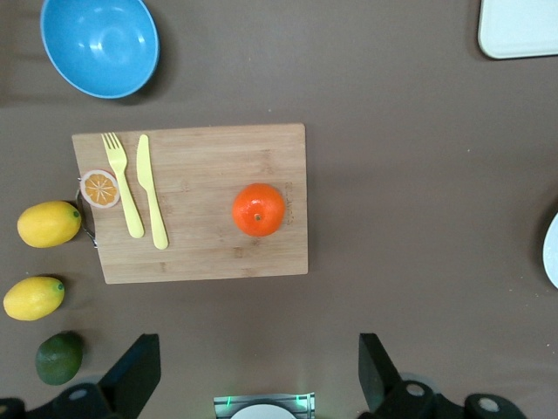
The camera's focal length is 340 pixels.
Q: Not the length, the width: how wide is the orange at 258,207? (in mm) A rough figure will do.
A: about 72 mm
Q: Which one is less deep in the scene, the green fruit at 58,357 or the orange at 258,207?
A: the orange
Q: What's the as-the-crow-flies distance from the orange at 258,207 to the green fruit at 58,357? (in mm) A rough figure will do.
A: about 414 mm
